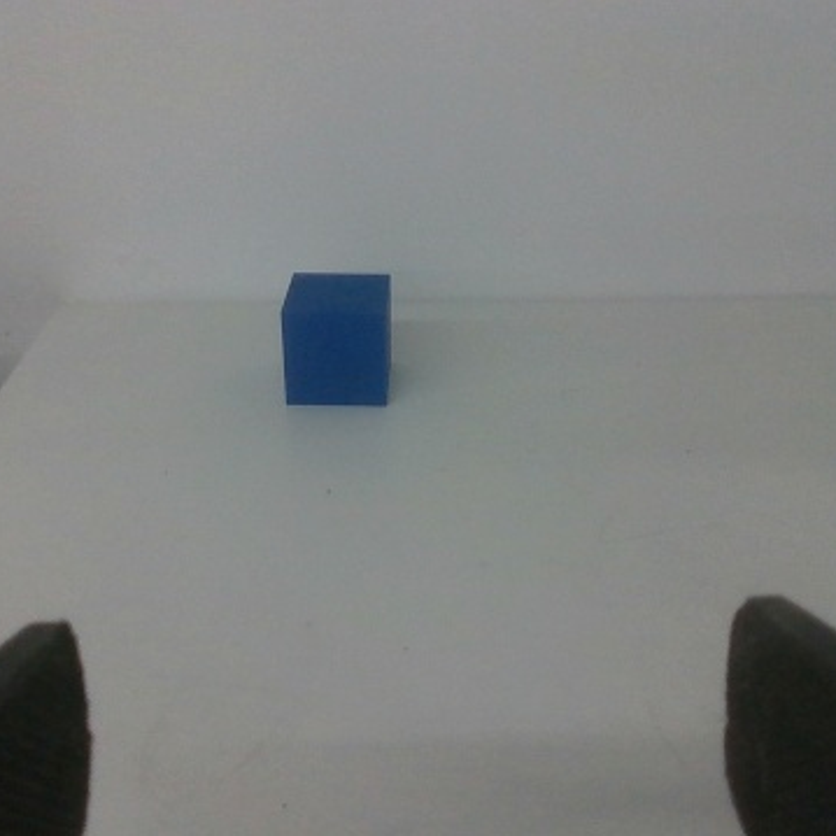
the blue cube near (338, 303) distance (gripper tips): 41 cm.
